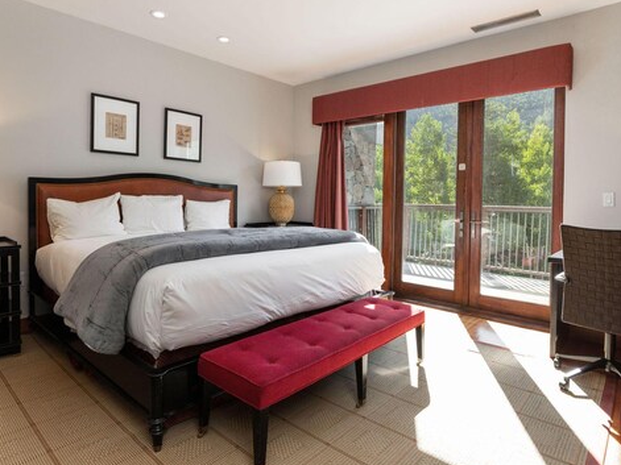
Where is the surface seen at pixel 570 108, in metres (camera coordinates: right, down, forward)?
(2.16, -1.03, 3.26)

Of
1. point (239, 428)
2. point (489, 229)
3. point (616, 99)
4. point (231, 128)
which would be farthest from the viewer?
point (231, 128)

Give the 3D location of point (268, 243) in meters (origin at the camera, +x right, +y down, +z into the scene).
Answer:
(-0.27, 0.06, 2.59)

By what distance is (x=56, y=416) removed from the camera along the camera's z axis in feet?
6.88

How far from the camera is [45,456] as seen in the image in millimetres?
1791

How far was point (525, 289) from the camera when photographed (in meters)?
3.72

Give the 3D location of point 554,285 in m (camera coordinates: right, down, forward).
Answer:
(1.68, 0.36, 2.77)

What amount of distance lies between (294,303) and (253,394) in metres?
0.85

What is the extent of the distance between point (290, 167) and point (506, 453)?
3.68 m

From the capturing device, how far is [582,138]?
3.22m

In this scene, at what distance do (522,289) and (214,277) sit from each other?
9.88 feet

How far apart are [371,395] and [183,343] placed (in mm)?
1124

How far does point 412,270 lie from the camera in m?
4.50

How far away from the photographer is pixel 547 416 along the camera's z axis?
214 centimetres

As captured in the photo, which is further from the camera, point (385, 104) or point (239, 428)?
point (385, 104)

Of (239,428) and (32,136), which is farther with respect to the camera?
(32,136)

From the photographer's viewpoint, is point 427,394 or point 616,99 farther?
point 616,99

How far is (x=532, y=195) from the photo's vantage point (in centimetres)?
359

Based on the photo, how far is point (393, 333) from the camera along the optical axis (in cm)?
236

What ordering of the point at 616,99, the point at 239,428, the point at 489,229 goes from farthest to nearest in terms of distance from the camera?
1. the point at 489,229
2. the point at 616,99
3. the point at 239,428

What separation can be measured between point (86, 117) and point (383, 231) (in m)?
3.20

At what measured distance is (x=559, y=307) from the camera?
9.04 feet

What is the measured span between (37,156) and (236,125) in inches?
83.4
